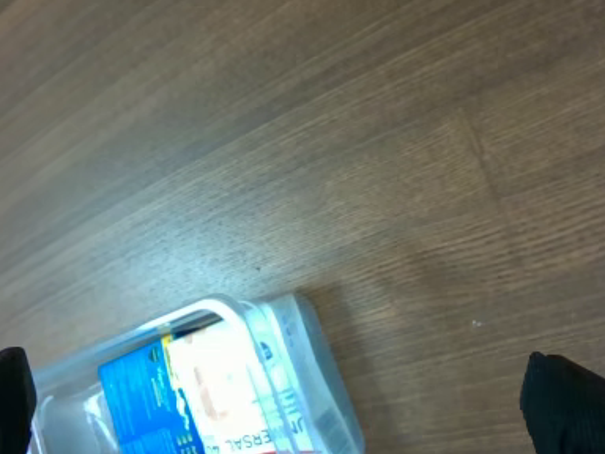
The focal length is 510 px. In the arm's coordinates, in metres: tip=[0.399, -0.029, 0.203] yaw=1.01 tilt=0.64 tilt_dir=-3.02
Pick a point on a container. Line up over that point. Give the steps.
Container: pixel (273, 353)
Spot straight below the gripper: (456, 269)
Error right in the image ≈ -0.094 m
Error up in the image ≈ -0.048 m
Image right, in the arm's axes = (cos(yaw), sin(yaw)) = (cos(1.01), sin(1.01)) = (0.532, 0.847)
Image up, in the arm's axes = (-sin(yaw), cos(yaw)) = (-0.847, 0.532)
Move = error right · image right + error up · image up = -0.094 · (0.532, 0.847) + (-0.048) · (-0.847, 0.532) = (-0.009, -0.105) m
Target = tip + move = (0.399, -0.029) + (-0.009, -0.105) = (0.390, -0.134) m
Length of the move = √((-0.009)² + (-0.105)²) = 0.105 m
Lined up to begin with (within 0.02 m)? 0.105 ≥ 0.02, so no
